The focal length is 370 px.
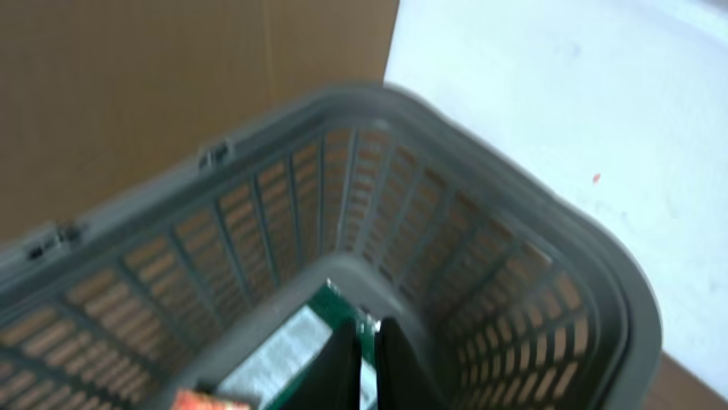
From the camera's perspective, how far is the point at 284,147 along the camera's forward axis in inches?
11.85

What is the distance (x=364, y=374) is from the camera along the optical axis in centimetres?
41.3

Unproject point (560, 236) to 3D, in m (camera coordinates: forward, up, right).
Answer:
(0.274, -0.023, 0.144)

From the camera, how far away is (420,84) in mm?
584

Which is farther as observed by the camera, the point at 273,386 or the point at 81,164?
the point at 273,386

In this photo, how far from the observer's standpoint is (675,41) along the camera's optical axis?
34.3cm

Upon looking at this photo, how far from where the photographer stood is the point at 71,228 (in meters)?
0.21

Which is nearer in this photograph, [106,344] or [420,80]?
[106,344]

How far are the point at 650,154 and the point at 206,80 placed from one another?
19.02 inches

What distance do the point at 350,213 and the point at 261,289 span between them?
0.13 meters

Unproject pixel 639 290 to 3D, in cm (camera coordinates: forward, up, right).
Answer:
(23.9, -5.6, 17.9)

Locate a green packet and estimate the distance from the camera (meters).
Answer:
(284, 349), 0.418 meters

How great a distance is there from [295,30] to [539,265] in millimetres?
356

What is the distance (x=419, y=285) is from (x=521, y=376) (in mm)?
148

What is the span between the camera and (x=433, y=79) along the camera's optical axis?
0.56m

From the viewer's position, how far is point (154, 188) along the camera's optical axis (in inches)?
9.45

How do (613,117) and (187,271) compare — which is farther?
(613,117)

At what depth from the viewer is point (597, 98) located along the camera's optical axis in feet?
1.36
